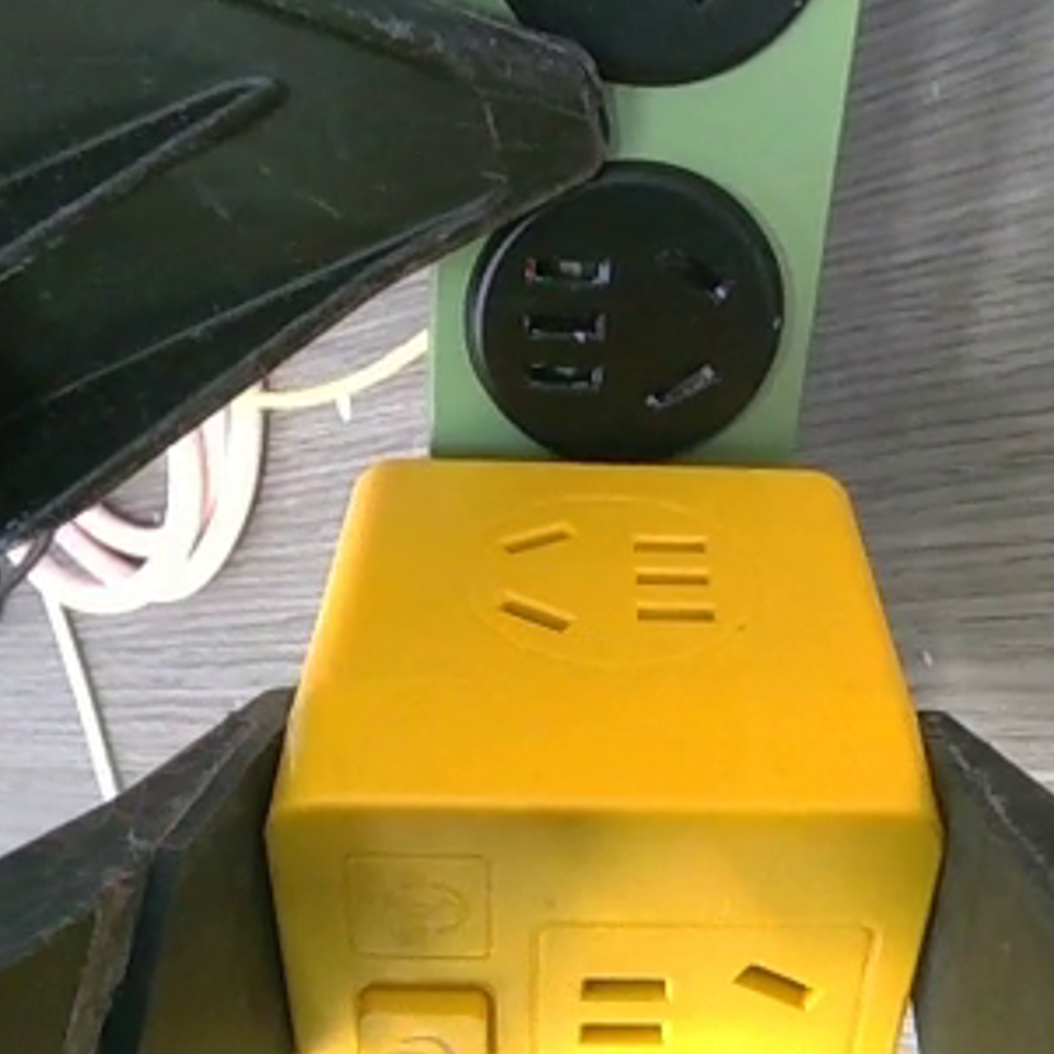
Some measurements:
* **the socket near x=625, y=306 depth (inches):** 6
